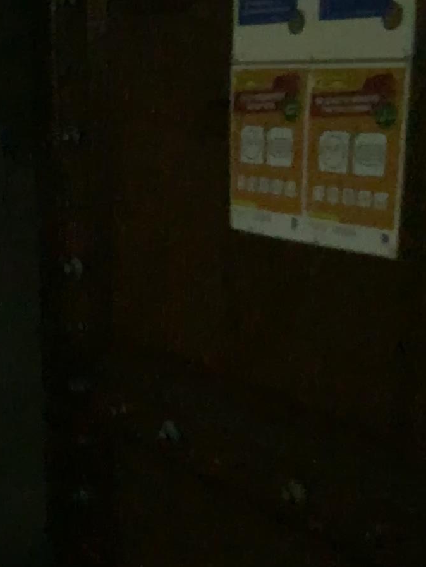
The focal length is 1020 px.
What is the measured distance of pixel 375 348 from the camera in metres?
1.73

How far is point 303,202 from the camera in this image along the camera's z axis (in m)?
1.81

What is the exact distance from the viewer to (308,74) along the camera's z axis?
5.78 feet

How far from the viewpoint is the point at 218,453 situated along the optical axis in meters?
2.10

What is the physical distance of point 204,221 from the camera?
205 cm

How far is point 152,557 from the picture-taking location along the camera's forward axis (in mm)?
2373

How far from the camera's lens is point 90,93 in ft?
7.70

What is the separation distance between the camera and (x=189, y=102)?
6.69 feet

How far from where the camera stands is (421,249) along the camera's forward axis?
1.63 metres
